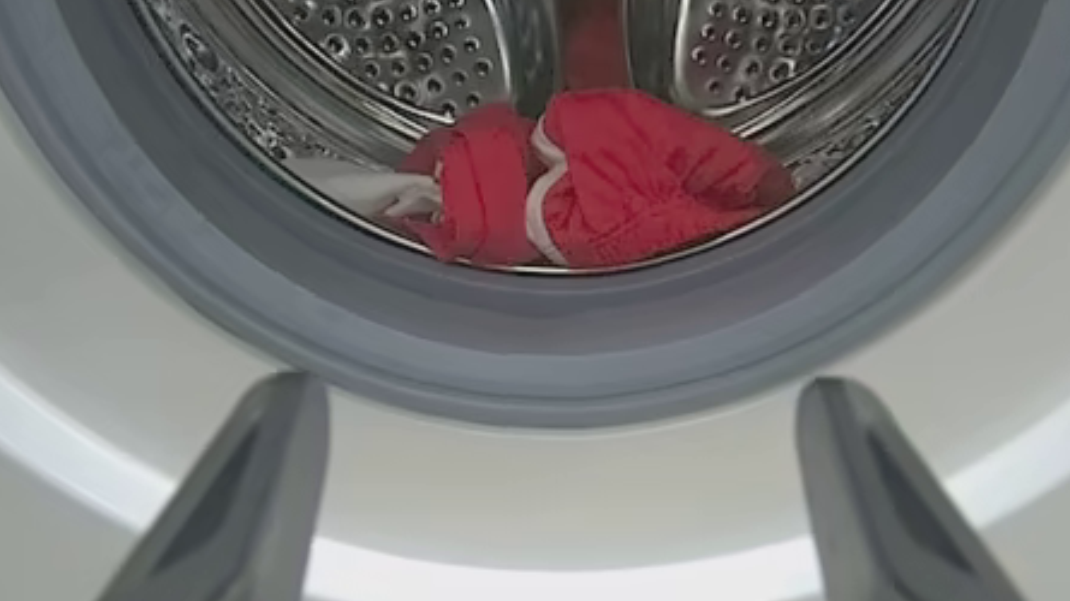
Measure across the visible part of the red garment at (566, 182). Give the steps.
True size ≈ 12.0 cm
Edge pixels: (442, 197), (769, 158)
Size in pixels = √((769 − 442)² + (197 − 158)²) = 329 px
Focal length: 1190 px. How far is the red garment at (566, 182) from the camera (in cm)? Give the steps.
Distance from the camera = focal length × true size / size in pixels = 1190 × 12.0 / 329 = 43.4 cm
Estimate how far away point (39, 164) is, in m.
0.35
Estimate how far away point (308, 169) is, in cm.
43.0
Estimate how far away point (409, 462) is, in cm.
39.7
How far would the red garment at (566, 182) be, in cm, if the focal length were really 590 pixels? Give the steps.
Distance from the camera = focal length × true size / size in pixels = 590 × 12.0 / 329 = 21.5 cm
